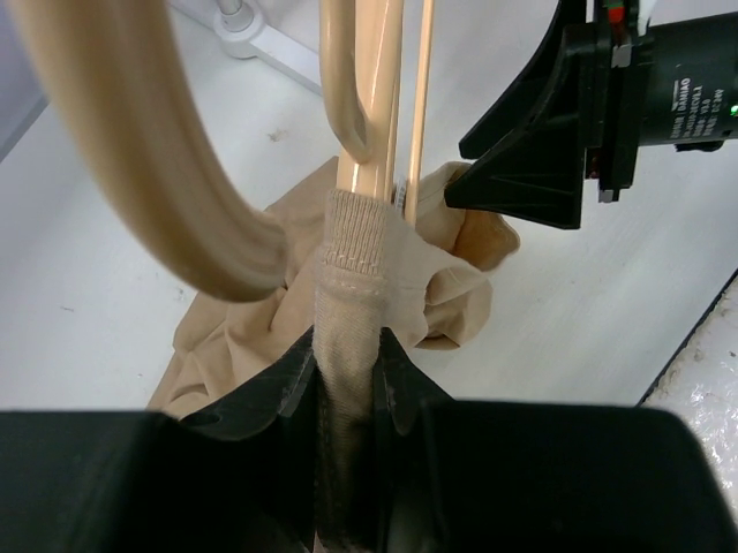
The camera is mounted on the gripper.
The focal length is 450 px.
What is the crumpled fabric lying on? A white surface
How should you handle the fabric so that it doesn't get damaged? Grip gently, without snagging or overstretching it
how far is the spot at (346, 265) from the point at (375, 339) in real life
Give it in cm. 1.9 cm
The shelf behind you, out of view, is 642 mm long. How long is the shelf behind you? The shelf behind you is 642 mm long.
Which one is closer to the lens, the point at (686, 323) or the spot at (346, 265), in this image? the spot at (346, 265)
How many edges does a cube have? A cube has 12 edges.
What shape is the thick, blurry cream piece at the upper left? A curved, rounded bar
